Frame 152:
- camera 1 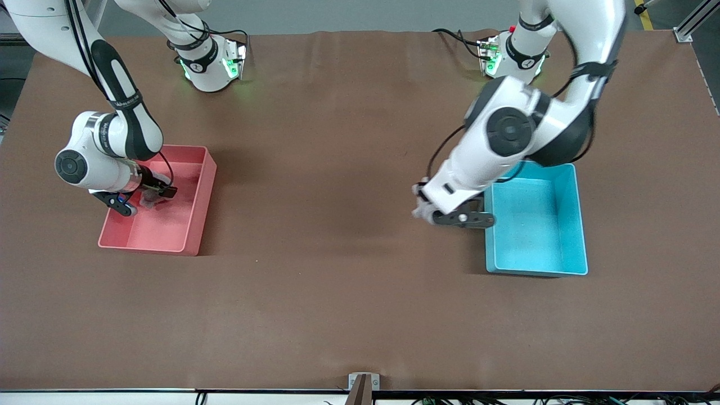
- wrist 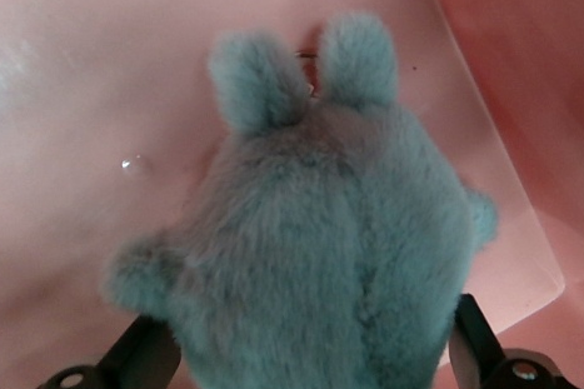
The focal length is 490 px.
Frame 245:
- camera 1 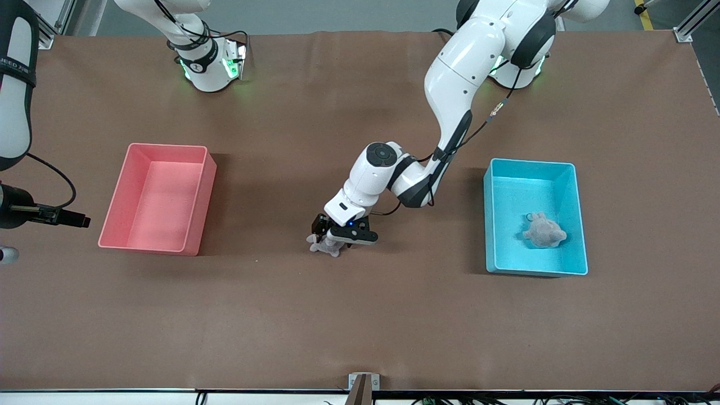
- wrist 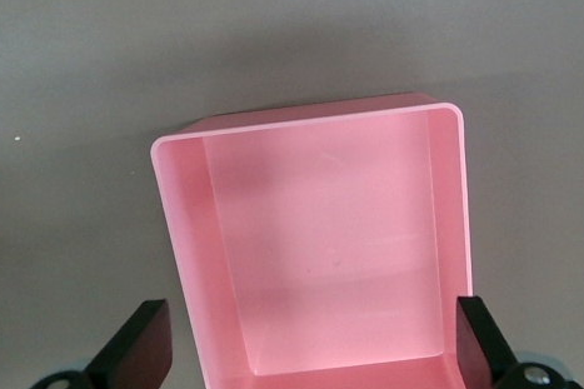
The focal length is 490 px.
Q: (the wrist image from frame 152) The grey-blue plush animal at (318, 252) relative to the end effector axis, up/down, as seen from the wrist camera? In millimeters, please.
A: Up by 36 mm.
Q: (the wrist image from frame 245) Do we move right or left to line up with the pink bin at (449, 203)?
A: Right.
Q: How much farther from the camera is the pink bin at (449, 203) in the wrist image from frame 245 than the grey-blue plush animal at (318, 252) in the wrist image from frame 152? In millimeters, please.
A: 313 mm.
